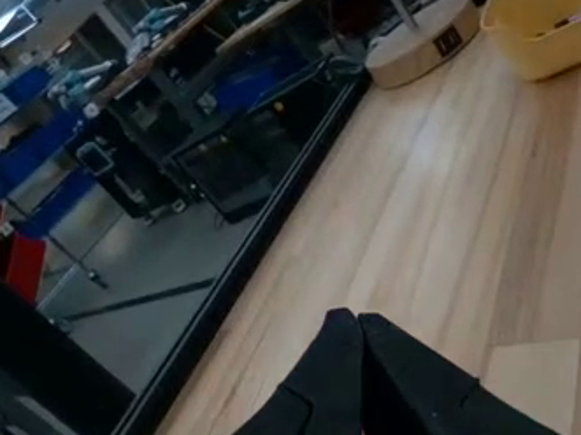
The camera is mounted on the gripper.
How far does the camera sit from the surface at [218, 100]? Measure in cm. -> About 347.6cm from the camera.
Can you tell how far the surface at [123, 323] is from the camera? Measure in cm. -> I'd say 316.2cm.
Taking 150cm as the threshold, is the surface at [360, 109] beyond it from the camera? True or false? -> False
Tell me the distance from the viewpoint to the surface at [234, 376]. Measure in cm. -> It's about 39.9cm away.
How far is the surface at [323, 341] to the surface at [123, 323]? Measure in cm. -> That's roughly 325.9cm.
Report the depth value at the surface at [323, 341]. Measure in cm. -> Somewhere near 9.0cm.
